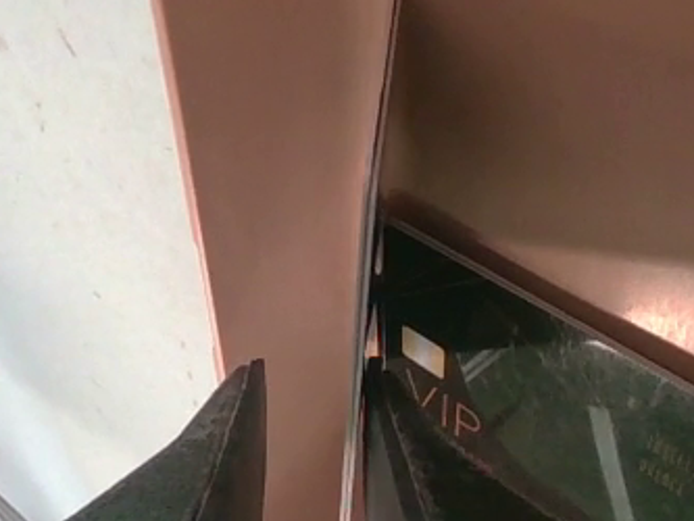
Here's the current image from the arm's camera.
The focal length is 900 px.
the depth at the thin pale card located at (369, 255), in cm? 15.9cm
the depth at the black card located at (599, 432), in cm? 14.9cm
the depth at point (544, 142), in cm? 13.5cm
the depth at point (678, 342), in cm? 13.1cm
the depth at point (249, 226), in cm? 14.7cm
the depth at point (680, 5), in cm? 10.9cm
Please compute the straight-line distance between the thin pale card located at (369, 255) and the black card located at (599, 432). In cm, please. 4.9cm
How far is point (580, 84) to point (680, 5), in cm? 1.9cm
